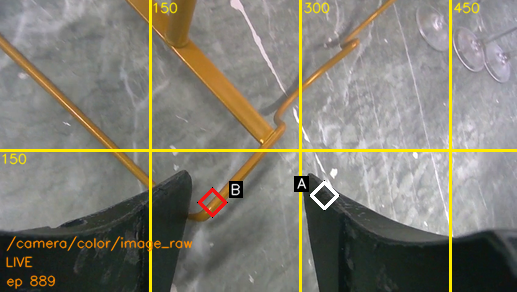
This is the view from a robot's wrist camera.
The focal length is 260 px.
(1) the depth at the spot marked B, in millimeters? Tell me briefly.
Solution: Approximately 169mm.
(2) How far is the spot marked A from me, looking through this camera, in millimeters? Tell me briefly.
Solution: 108mm.
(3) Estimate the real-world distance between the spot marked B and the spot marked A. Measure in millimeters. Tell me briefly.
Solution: The distance is about 85mm.
